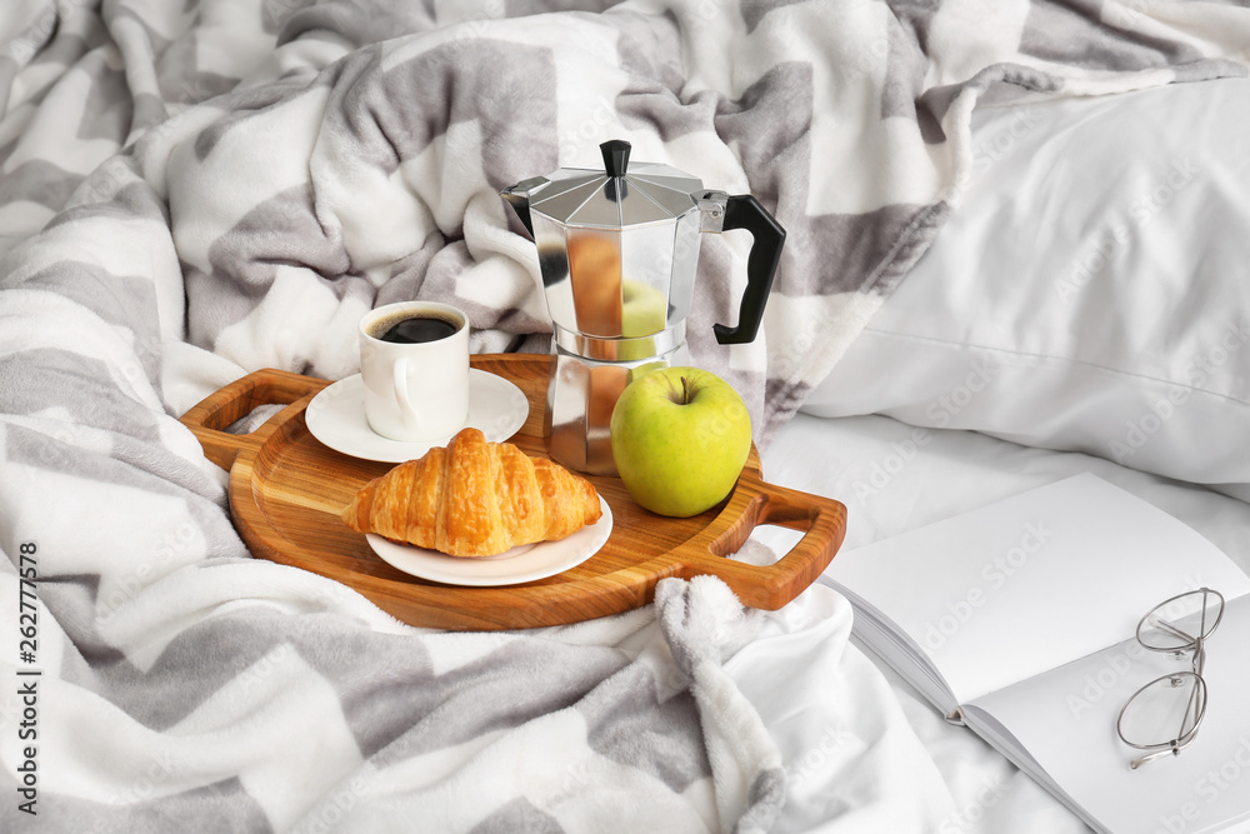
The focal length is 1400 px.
How far is the white plate at (500, 564) from where the picture was taken? Answer in a sentence. It's roughly 30.6 inches from the lens.
More than 10 inches between the camera and the croissant? Yes
Calculate the distance from the wooden tray at (603, 584) to the eyeglasses at (1174, 690). Tell me briefly. Estimated: 12.2 inches.
